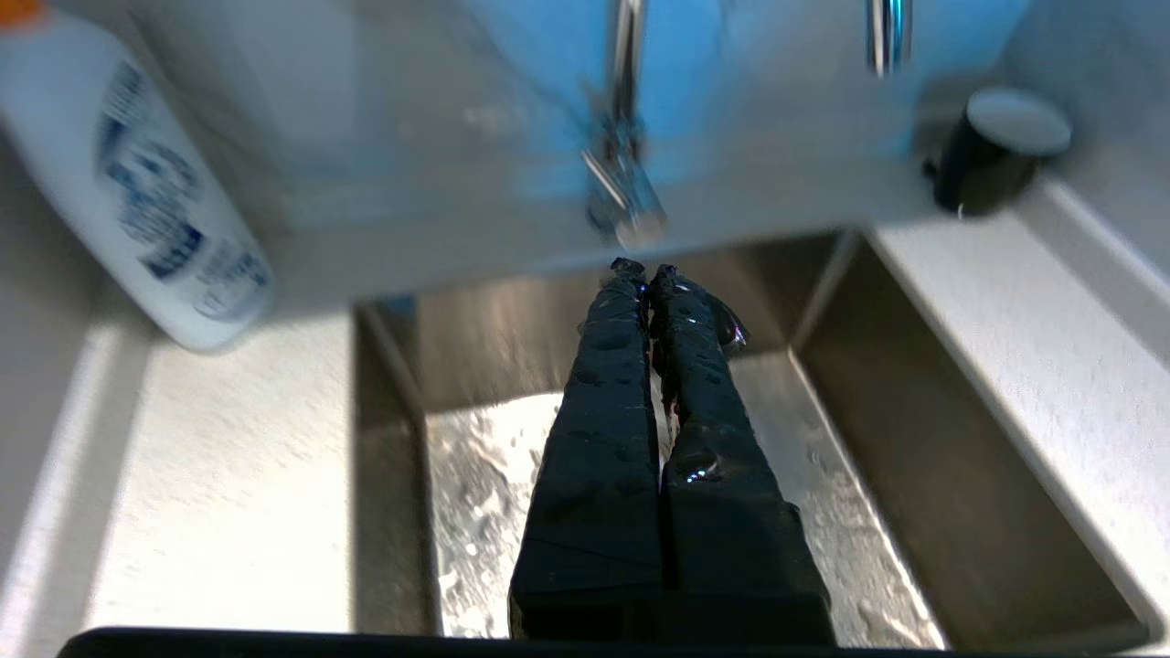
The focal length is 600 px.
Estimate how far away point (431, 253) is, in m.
0.530
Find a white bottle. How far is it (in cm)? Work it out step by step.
Location: (138, 183)
Edges: (64, 220), (189, 138)
Span in the image = sqrt((189 - 64)^2 + (220 - 138)^2) = 149 px
Physical span: about 9.2 cm
Depth = focal length * physical span / span in the image = 600 * 9.2 / 149 = 37.0 cm
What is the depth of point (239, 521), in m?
0.395
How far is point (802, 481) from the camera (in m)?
0.644
